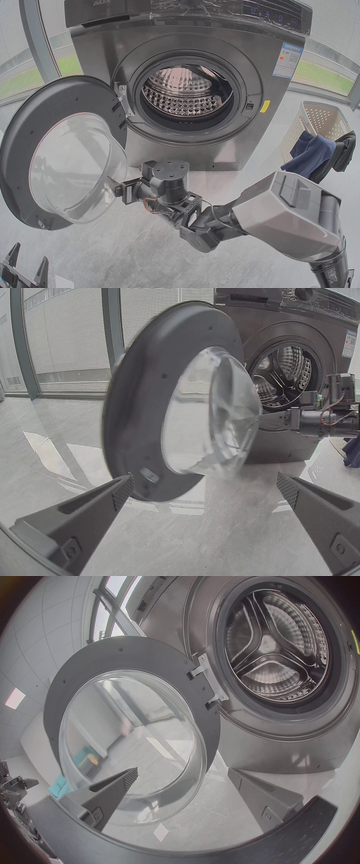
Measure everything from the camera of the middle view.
* **point (x=173, y=517) / point (x=151, y=511) distance (centimeters):** 9
* **point (x=99, y=356) z distance from camera (centimeters):** 125
* **point-to-point distance point (x=104, y=371)–point (x=99, y=356) (centimeters):** 15
* **point (x=158, y=290)–point (x=92, y=354) distance (centimeters):** 85
* **shallower of point (x=158, y=290) and point (x=151, y=511):** point (x=151, y=511)
* **point (x=104, y=371) depth (from camera) (centimeters):** 134
* **range to point (x=173, y=517) (centimeters):** 61
